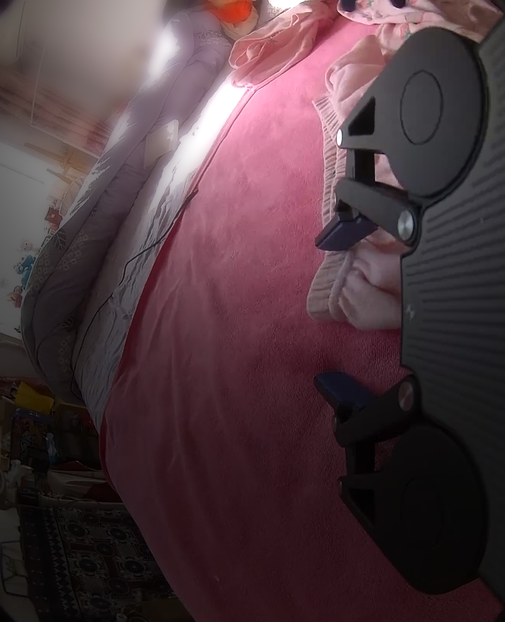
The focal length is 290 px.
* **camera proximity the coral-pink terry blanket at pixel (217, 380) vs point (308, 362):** point (308, 362)
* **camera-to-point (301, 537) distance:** 0.11m
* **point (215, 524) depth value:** 0.15m
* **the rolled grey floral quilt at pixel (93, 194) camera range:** 0.80m
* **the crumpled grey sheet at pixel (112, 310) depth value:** 0.56m
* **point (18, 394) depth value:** 1.50m
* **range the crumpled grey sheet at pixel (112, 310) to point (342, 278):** 0.54m
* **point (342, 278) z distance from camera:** 0.15m
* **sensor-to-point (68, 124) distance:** 1.58m
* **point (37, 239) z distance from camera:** 2.27m
